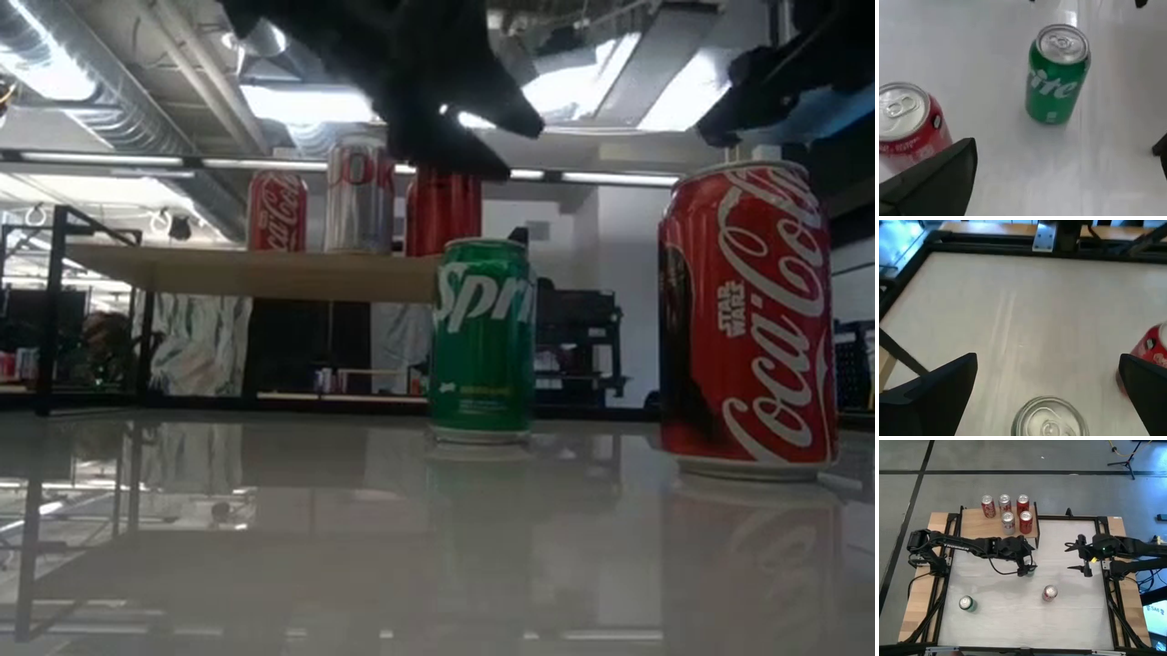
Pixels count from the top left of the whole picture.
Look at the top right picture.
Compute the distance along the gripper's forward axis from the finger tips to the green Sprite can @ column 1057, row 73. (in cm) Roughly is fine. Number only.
17
